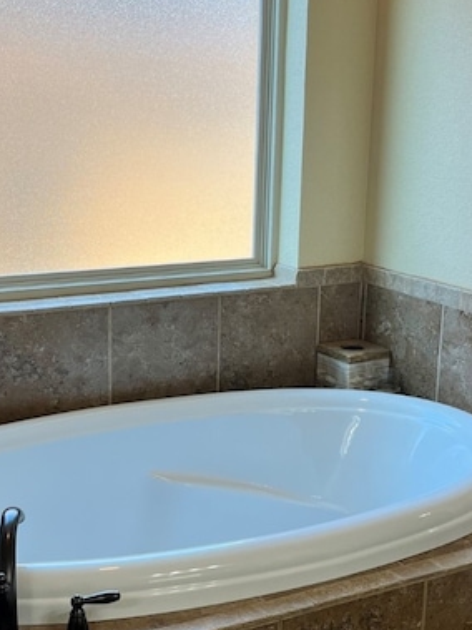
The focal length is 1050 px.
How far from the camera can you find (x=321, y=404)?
2.86m

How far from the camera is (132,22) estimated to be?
2.78 metres

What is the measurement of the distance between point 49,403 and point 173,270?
1.75 feet

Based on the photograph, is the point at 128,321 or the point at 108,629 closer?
the point at 108,629

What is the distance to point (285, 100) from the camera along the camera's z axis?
300 centimetres

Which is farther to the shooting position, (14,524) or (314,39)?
(314,39)

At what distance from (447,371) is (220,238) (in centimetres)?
74

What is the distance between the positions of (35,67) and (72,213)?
38 cm

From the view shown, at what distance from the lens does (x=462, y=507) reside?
7.13ft

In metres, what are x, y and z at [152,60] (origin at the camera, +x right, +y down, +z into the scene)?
(-0.23, -0.68, 2.83)

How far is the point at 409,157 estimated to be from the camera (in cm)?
293

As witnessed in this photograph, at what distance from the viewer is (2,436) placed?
96.9 inches

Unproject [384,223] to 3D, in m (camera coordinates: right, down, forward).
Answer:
(0.43, -0.26, 3.04)

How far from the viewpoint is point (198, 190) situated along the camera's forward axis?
296cm

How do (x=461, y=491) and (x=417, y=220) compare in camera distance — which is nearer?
(x=461, y=491)

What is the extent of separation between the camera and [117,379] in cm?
274

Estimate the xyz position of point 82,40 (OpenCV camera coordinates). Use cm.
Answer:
(-39, -70, 270)

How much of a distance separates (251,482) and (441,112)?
110 cm

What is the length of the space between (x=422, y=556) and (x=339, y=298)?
3.77 feet

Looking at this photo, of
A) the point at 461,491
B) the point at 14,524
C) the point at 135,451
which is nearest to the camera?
the point at 14,524

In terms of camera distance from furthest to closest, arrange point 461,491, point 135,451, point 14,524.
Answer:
point 135,451
point 461,491
point 14,524

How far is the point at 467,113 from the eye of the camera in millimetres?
2732

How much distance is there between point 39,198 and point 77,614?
1313 millimetres
